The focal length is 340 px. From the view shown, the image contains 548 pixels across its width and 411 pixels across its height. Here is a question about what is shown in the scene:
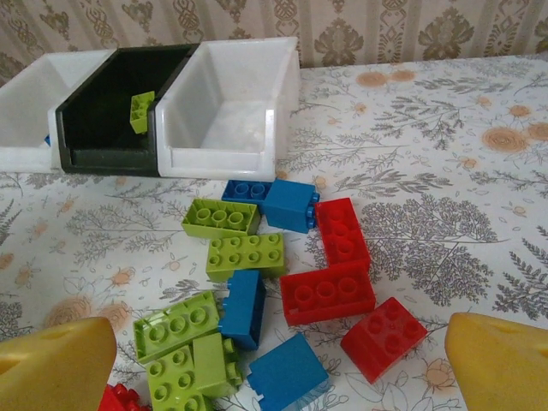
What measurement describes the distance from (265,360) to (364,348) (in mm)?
64

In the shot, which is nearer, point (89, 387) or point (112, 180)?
point (89, 387)

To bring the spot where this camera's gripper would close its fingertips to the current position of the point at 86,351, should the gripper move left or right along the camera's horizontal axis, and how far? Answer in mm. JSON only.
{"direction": "left", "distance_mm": 48}

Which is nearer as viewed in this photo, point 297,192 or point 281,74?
point 297,192

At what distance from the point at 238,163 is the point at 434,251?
188mm

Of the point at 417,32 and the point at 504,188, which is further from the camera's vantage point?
the point at 417,32

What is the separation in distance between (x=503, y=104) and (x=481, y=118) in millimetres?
37

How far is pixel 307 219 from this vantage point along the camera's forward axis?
290 mm

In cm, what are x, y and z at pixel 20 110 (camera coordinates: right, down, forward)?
(-33.1, -12.3, 42.6)

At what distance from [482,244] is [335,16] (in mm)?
348

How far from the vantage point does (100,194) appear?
0.375 m

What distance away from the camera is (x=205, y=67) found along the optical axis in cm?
39.9

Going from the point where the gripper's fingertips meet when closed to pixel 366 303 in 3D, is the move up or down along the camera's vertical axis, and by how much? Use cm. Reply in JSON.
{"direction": "down", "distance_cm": 3.2}

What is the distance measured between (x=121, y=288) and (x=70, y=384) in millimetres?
235

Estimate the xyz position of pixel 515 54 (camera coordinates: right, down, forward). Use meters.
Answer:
(0.327, -0.207, 0.452)

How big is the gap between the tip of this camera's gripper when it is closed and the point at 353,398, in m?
0.155

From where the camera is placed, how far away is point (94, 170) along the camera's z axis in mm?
362

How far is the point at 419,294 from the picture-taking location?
250 millimetres

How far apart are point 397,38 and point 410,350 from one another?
411 millimetres

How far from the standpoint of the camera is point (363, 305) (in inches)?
9.10

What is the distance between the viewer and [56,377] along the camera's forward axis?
7.1cm

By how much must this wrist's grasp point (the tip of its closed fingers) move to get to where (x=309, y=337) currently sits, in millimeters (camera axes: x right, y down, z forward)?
(23, 60, 147)

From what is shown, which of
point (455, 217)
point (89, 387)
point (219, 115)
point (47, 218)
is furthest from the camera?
point (219, 115)

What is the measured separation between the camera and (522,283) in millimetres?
243

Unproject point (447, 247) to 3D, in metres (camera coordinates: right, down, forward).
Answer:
(0.139, 0.034, 0.271)

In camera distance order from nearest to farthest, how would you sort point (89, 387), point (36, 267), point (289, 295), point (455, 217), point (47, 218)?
1. point (89, 387)
2. point (289, 295)
3. point (455, 217)
4. point (36, 267)
5. point (47, 218)

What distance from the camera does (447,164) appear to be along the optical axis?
1.079 feet
